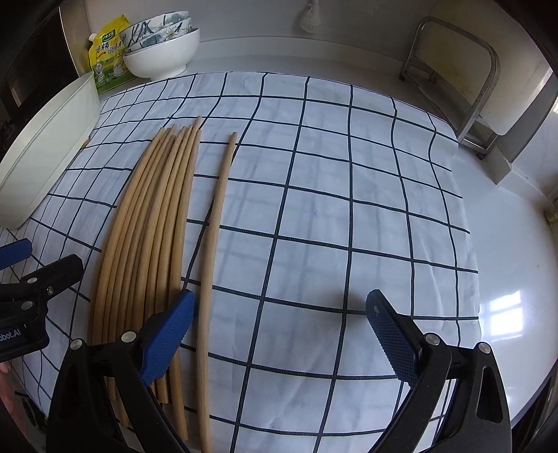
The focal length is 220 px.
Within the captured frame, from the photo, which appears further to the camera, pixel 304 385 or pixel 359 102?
pixel 359 102

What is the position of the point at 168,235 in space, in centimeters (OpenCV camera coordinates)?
(-7.0, -0.2, 12.1)

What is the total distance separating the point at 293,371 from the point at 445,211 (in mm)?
165

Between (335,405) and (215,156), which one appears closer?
(335,405)

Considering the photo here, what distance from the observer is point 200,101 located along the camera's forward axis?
0.613ft

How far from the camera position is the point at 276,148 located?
0.158 meters

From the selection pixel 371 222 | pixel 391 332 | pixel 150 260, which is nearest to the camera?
pixel 391 332

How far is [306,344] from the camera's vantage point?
10.1 cm

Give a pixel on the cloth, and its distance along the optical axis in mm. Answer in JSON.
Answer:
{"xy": [331, 208], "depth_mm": 136}

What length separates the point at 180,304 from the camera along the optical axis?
0.090 meters

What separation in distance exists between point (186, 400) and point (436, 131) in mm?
290

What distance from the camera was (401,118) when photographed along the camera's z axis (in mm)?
159

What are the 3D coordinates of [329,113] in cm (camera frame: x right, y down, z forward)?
(4.7, -11.9, 17.7)

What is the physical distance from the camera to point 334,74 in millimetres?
248

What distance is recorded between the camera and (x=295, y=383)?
3.60 inches

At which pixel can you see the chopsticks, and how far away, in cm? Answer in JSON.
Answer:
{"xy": [145, 223], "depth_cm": 12.4}

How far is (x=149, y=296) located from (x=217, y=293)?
41 millimetres

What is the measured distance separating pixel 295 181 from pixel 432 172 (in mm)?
137

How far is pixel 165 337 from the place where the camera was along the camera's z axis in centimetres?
7.3
